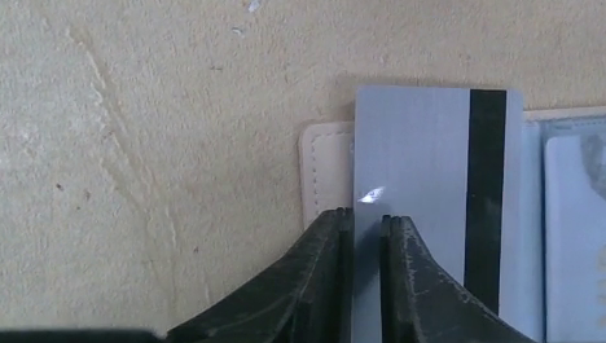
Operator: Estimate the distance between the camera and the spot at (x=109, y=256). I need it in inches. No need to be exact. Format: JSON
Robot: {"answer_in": 6}
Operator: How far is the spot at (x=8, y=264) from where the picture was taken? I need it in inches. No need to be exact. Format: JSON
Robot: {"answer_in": 6}
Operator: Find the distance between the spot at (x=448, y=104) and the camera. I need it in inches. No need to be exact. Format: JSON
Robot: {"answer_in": 6}
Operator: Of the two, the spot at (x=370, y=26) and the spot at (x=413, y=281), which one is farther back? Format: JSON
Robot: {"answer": "spot at (x=370, y=26)"}
